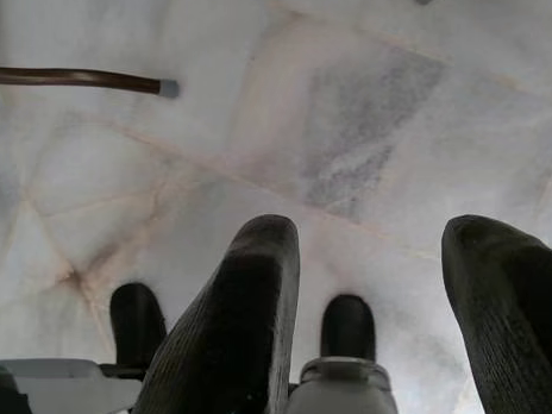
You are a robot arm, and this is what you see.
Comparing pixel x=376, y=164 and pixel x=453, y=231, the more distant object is pixel x=376, y=164.
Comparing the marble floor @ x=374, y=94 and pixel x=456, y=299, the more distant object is the marble floor @ x=374, y=94.
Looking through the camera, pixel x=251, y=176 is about sixty-seven centimetres away.
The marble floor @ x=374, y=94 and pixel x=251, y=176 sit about twenty centimetres from each other.
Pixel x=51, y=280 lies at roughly seventy centimetres from the camera.
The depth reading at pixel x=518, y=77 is sixty-one centimetres.
